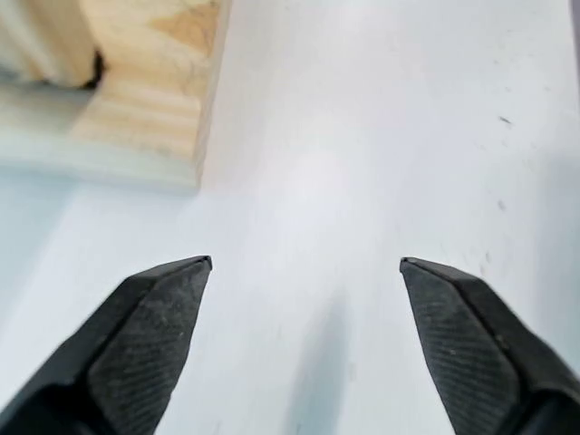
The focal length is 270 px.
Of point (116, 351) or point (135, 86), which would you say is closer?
point (116, 351)

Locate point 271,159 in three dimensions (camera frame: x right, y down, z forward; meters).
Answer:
(-0.015, -0.042, 0.144)

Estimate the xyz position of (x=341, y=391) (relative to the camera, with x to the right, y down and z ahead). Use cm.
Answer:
(1.8, 6.8, 12.2)

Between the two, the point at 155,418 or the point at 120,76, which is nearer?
the point at 155,418

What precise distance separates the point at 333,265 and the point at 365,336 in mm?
36

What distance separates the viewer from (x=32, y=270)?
0.365 feet

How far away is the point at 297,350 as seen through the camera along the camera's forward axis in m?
0.122

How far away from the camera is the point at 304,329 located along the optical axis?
0.410 feet

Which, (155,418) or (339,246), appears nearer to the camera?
(155,418)

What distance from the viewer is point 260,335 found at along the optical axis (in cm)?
12.0

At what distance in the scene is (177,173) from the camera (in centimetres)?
12.3

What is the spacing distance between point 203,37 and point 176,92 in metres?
0.035

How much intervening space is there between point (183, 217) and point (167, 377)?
0.072 metres

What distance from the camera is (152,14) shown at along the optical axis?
129 millimetres

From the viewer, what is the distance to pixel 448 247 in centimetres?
15.1

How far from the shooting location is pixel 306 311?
127mm

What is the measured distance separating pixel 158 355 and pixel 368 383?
95 mm

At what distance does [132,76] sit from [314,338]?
0.141m

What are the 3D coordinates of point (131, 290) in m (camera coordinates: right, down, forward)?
(-0.039, 0.012, 0.065)

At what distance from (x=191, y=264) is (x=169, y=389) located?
0.035 meters

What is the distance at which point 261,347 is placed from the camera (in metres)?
0.119
